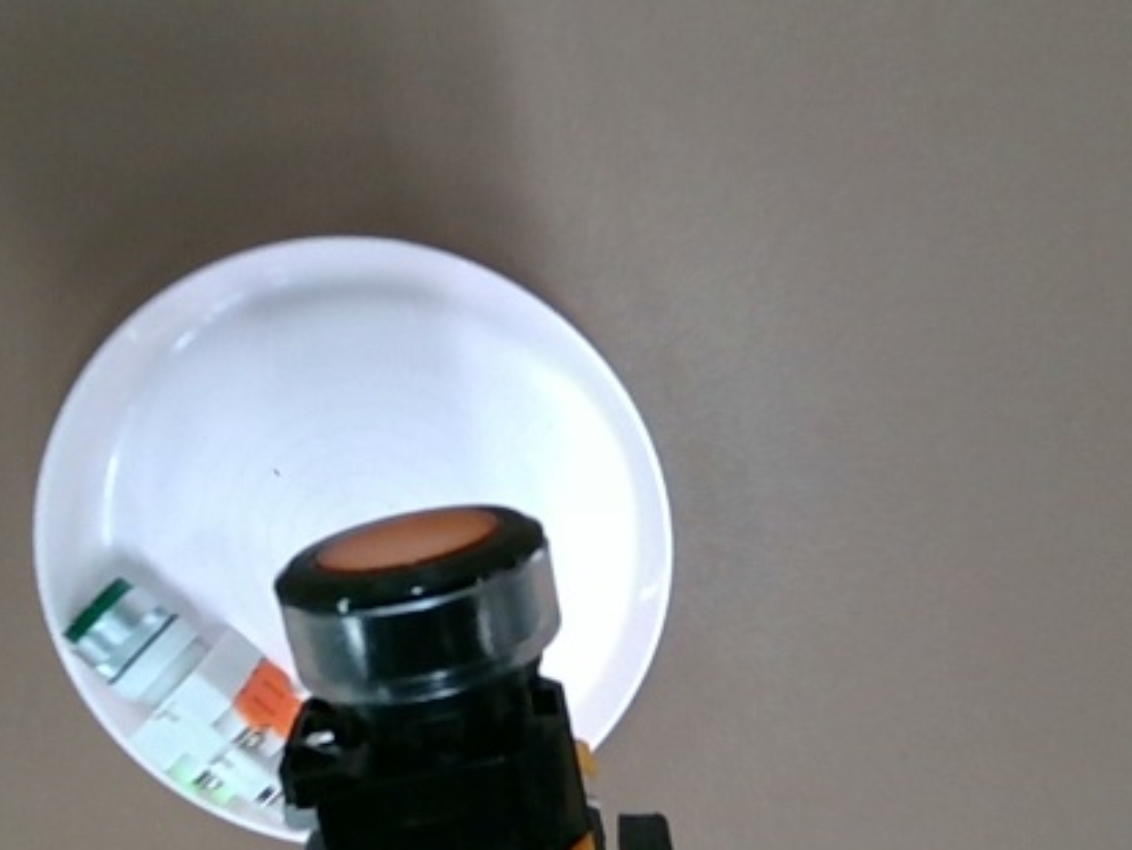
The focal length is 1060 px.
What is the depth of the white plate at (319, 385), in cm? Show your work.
Actual span ≈ 18.1 cm
Opposite edges: (44, 615), (643, 428)
Apparent span = √((643 − 44)² + (615 − 428)²) = 628 px
Depth = focal length × actual span ÷ apparent span = 1060 × 18.1 ÷ 628 = 30.6 cm
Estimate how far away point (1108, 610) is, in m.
0.342
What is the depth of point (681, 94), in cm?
30.3
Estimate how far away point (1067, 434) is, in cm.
32.9
